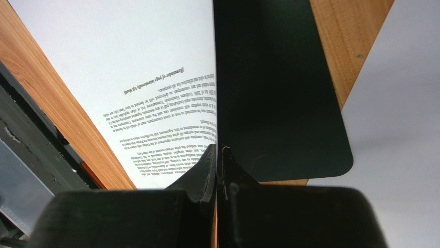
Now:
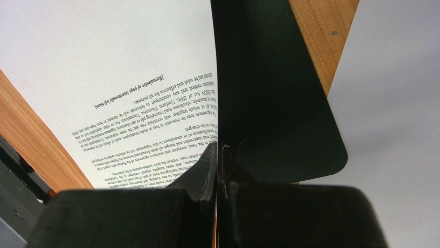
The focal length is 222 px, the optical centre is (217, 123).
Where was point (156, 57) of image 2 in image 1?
[181, 51]
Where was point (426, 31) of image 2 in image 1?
out of view
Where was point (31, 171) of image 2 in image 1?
[66, 144]
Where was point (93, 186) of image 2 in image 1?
[120, 163]
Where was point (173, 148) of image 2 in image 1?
[192, 135]
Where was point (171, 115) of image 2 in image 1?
[190, 106]
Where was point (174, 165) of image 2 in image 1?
[193, 150]
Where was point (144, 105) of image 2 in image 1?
[167, 93]
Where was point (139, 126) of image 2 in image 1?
[162, 112]
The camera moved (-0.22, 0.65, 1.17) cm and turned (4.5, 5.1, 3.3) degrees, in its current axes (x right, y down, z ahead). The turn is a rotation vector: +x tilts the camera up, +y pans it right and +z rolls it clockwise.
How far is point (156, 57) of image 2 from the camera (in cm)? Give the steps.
In image 1: (181, 51)
Lens distortion: small
Without the rotation = (181, 51) rotated by (-4.5, -5.1, -3.3) degrees = (158, 71)
Shift in y = 71 - 57 = 14 px
Pixels from centre = 71 - 123 = -52 px
Depth = (focal length * move down - pixels from centre * move ahead) / shift = (222 * 0.65 - (-52) * 1.17) / 14 = (144.3 - (-60.84)) / 14 = 205.14 / 14 = 14.7 cm
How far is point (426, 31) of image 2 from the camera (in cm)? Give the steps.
In image 1: out of view, so can't triangulate
Depth ~ 9.3 cm
